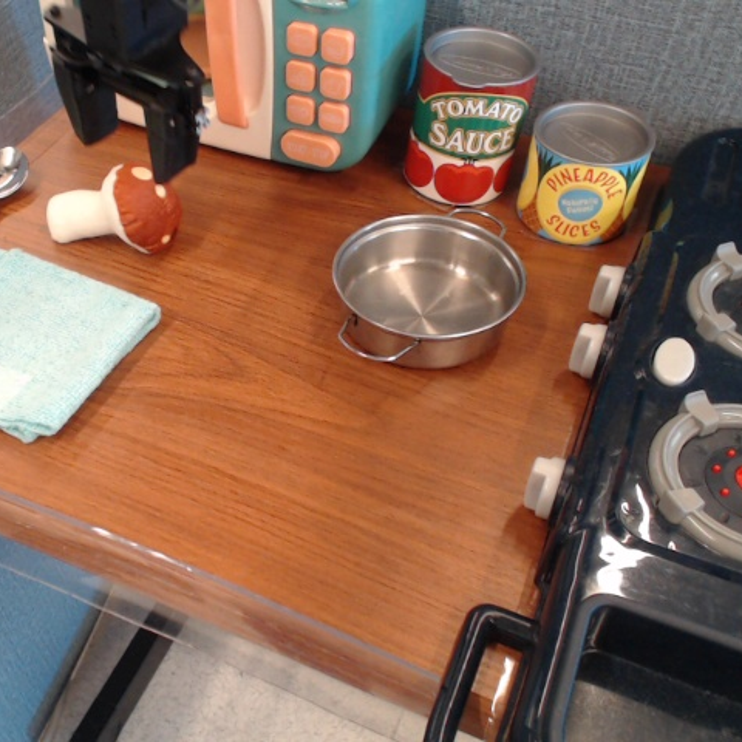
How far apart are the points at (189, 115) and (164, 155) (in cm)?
2.7
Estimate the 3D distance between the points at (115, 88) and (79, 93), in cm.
2.5
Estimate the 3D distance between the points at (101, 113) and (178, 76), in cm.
8.7
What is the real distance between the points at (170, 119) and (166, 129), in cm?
0.5
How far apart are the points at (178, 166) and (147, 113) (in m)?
0.042
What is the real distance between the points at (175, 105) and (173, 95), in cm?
0.5
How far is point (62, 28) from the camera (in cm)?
47.1
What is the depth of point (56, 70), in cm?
48.6
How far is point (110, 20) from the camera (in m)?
0.438
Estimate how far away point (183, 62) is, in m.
0.451
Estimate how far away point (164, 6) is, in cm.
45.4
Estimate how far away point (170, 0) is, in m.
0.455
